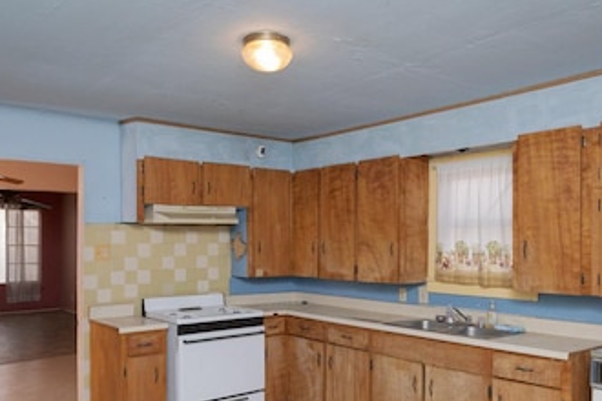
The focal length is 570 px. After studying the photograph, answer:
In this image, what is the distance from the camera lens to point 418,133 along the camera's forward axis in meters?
4.35

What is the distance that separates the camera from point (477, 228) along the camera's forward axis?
4134 millimetres

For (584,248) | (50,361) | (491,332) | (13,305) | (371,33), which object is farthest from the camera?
(13,305)

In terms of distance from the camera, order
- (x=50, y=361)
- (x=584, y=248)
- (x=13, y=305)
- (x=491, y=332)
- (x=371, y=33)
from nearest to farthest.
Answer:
(x=371, y=33) → (x=584, y=248) → (x=491, y=332) → (x=50, y=361) → (x=13, y=305)

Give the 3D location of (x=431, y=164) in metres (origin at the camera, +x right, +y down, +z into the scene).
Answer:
(1.03, -0.27, 4.50)

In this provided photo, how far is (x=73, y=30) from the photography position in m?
2.66

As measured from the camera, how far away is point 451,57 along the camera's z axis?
119 inches

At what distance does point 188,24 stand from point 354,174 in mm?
2386

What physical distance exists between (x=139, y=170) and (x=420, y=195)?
2201 millimetres

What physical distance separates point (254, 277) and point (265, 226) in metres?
0.52

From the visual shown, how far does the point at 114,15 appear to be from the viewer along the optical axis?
249cm

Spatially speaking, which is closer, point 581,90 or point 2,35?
point 2,35

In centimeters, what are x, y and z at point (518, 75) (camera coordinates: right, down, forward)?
(126, -71, 335)

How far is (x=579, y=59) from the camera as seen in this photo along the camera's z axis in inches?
120

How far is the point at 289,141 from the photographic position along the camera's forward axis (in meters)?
5.42

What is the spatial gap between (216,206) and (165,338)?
4.07 feet

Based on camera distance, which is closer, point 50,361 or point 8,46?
point 8,46

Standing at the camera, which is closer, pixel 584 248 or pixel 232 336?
pixel 584 248

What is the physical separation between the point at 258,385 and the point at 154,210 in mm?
1620

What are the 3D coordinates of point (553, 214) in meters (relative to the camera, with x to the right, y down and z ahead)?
(1.49, 0.09, 3.35)

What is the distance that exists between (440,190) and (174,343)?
7.67 feet

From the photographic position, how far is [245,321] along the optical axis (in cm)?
439

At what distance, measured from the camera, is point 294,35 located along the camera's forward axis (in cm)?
272
